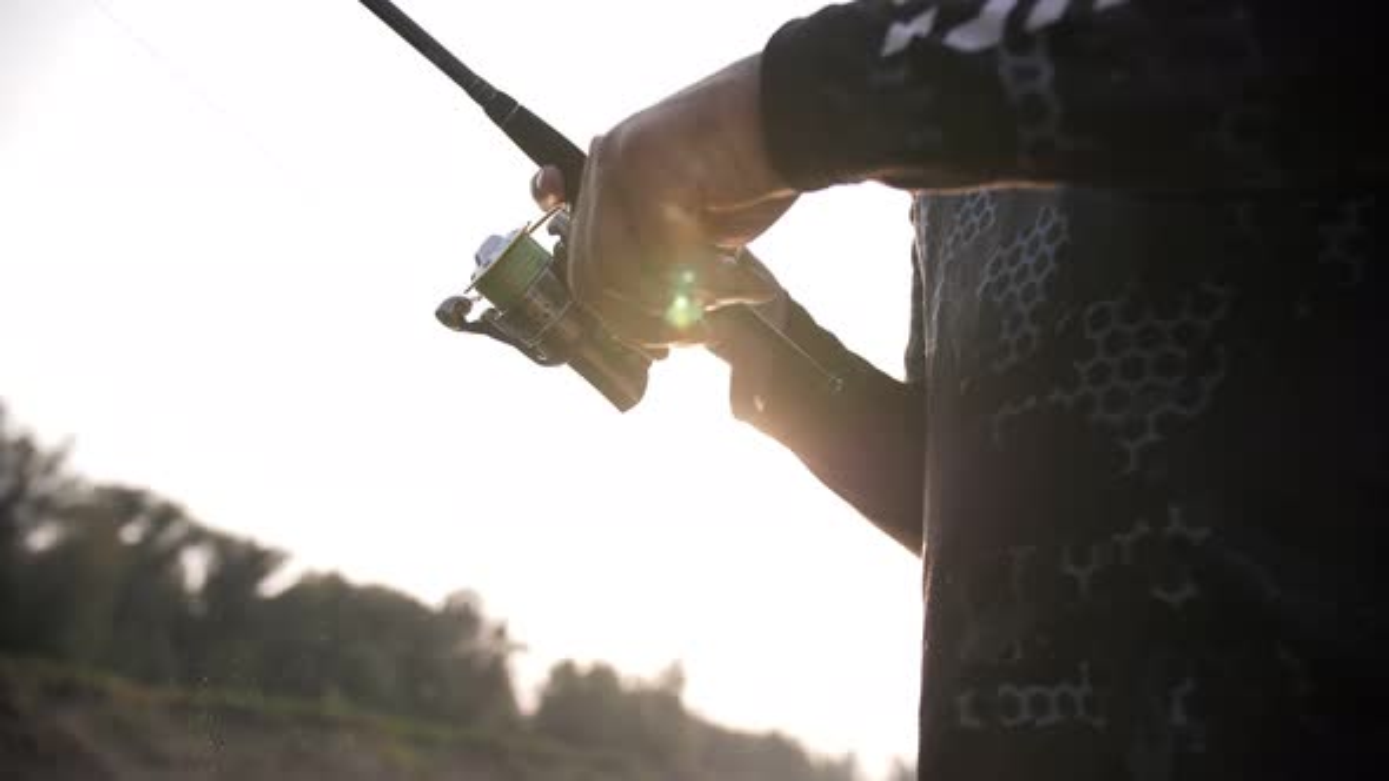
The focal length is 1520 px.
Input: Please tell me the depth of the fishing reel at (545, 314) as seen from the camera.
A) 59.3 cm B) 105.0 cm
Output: A
